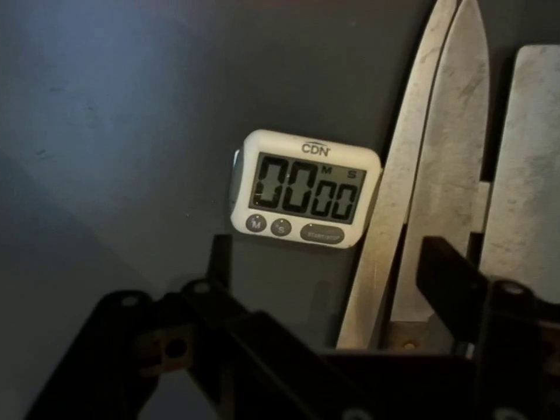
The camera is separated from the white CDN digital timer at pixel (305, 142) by 23.9 centimetres.
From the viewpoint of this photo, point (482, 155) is 27.0 centimetres away.
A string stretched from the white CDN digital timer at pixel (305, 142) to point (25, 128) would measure 16.5 centimetres.
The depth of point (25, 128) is 24.4 centimetres.
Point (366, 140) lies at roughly 26.8 centimetres from the camera.
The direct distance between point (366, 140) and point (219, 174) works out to 9.3 centimetres.
